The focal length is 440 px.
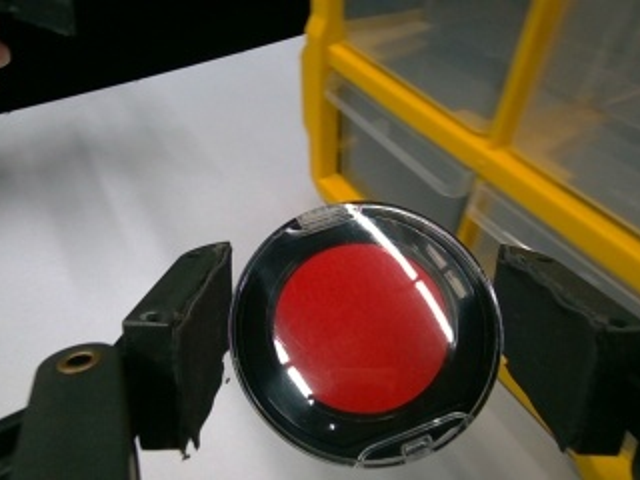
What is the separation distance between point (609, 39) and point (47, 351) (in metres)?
0.304

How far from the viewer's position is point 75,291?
283 millimetres

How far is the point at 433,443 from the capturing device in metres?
0.074

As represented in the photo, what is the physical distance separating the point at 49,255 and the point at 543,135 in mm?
313

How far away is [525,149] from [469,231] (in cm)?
5.5

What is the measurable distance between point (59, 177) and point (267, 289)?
353 mm

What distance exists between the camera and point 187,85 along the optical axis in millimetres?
468

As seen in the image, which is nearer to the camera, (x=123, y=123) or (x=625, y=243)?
(x=625, y=243)

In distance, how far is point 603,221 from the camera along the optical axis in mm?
153

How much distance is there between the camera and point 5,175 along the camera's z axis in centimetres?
36.6

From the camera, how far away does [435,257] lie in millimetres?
89

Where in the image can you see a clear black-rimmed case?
(367, 331)

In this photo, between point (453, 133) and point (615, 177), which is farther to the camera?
point (453, 133)

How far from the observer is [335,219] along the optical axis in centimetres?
9.2

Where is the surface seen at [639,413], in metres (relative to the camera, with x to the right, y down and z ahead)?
(0.048, 0.026, 0.065)

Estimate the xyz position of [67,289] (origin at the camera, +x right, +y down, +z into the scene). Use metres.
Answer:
(-0.166, 0.032, 0.284)

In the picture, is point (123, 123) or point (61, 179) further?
point (123, 123)

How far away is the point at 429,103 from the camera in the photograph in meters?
0.204
